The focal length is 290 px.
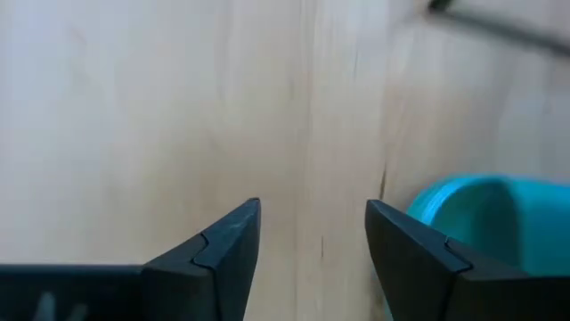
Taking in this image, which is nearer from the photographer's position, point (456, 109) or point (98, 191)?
point (98, 191)

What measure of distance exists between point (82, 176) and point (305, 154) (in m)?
0.110

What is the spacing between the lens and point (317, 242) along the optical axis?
165 millimetres

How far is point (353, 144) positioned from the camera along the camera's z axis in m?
0.171

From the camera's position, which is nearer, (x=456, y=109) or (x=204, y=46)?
(x=204, y=46)

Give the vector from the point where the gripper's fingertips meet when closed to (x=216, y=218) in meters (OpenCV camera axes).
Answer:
(-0.047, 0.009, 0.039)

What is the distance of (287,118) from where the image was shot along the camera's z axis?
0.521ft

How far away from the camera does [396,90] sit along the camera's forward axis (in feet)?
0.587

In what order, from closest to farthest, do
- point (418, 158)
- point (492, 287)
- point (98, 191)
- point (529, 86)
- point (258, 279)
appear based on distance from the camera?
point (492, 287) < point (98, 191) < point (258, 279) < point (418, 158) < point (529, 86)

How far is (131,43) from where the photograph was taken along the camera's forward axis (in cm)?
13.6

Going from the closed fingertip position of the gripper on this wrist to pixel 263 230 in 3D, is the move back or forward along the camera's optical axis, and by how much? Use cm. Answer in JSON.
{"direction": "forward", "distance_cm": 4.7}

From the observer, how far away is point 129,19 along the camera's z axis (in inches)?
5.34

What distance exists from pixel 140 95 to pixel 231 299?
0.362 feet

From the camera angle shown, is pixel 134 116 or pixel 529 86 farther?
pixel 529 86

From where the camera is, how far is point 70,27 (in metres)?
0.129

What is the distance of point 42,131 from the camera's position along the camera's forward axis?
0.126 metres

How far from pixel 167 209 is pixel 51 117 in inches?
2.57

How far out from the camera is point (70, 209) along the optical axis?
130mm

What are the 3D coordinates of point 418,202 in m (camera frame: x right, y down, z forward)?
(0.079, 0.024, 0.175)

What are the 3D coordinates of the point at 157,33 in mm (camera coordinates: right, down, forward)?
(-64, -63, 139)

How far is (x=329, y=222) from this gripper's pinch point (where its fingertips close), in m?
0.061

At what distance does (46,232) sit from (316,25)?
16.9 centimetres

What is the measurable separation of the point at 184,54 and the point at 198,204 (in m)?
0.075

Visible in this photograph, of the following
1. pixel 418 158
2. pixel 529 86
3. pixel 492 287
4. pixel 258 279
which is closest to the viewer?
pixel 492 287

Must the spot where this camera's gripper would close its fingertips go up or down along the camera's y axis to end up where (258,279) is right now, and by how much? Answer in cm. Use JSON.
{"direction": "down", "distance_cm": 4.4}

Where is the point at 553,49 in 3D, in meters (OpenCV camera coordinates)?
(0.205, -0.088, 0.220)

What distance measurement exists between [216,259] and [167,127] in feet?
0.324
